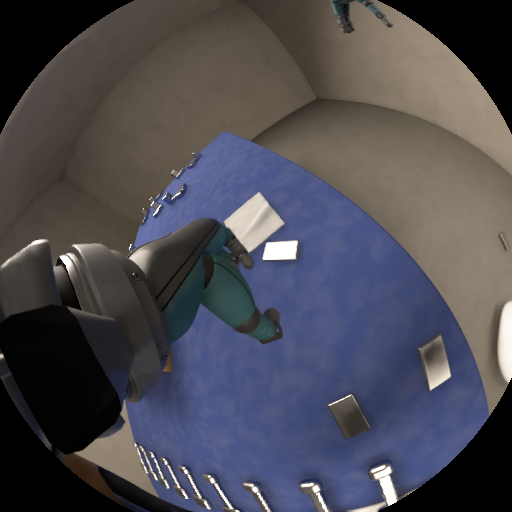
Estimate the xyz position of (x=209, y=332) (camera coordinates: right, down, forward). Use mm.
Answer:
(-127, 209, 422)

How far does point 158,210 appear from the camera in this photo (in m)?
1.244

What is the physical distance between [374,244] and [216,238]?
0.308 metres

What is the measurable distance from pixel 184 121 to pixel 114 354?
11.612 ft

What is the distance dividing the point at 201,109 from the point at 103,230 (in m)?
2.902

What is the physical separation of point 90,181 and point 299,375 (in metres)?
4.343

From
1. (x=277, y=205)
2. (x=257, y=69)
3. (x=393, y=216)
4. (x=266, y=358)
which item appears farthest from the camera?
(x=257, y=69)

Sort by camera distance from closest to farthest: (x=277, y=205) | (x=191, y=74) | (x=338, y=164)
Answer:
(x=277, y=205) → (x=338, y=164) → (x=191, y=74)

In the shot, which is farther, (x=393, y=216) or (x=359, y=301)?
(x=393, y=216)

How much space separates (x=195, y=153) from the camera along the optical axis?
128.8 centimetres

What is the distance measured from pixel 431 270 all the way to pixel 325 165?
4.530ft

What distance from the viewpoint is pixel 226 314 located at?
9.4cm

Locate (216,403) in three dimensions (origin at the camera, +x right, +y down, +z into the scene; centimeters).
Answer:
(-10.0, 37.2, 30.9)

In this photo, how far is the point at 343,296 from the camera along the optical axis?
0.279 m

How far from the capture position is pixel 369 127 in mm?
1348

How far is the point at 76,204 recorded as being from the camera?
1.867 meters

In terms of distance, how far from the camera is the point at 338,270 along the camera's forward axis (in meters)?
0.305

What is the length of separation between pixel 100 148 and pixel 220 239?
3945mm

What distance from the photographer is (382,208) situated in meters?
0.999

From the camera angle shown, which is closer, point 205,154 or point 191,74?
point 205,154

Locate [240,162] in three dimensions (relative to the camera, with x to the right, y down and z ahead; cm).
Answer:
(-7.8, -46.9, 76.7)

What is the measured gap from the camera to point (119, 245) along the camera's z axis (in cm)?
255.5

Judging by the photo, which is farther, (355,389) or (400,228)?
(400,228)
